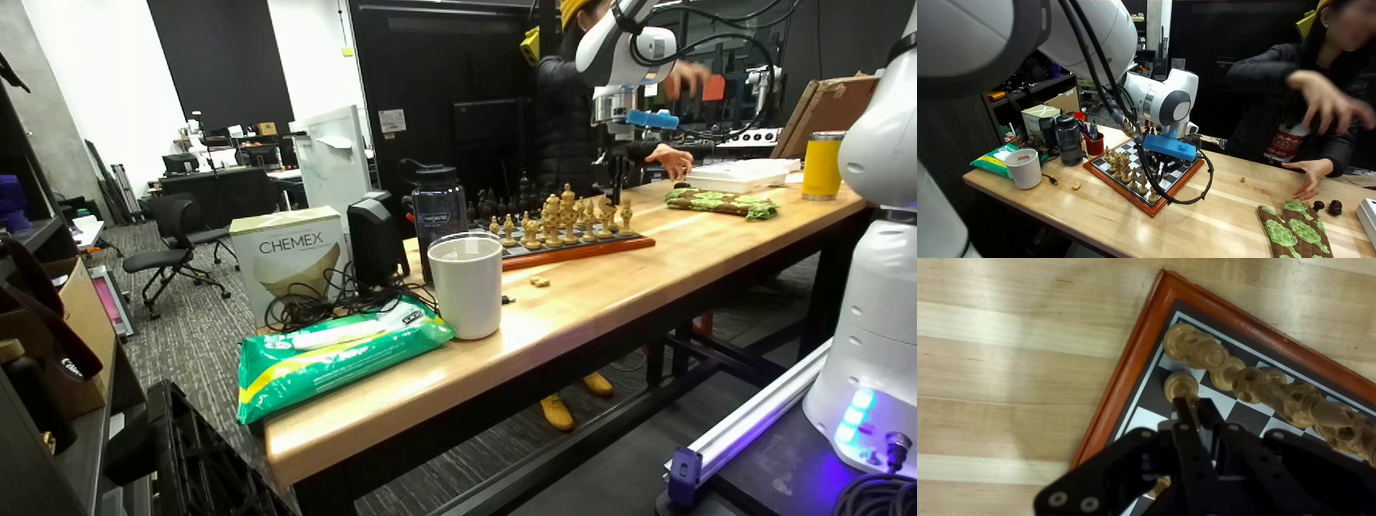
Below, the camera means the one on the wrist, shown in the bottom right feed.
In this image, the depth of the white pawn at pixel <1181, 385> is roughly 21.0 centimetres.
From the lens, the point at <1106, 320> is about 22.4 centimetres away.
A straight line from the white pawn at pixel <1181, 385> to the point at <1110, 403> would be 6.3 centimetres long.
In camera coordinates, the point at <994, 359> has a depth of 22.1 centimetres.
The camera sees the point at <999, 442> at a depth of 24.0 centimetres.
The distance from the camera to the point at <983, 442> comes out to 23.9 centimetres.
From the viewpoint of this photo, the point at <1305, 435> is 25.2 centimetres away.
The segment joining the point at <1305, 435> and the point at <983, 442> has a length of 30.1 centimetres.
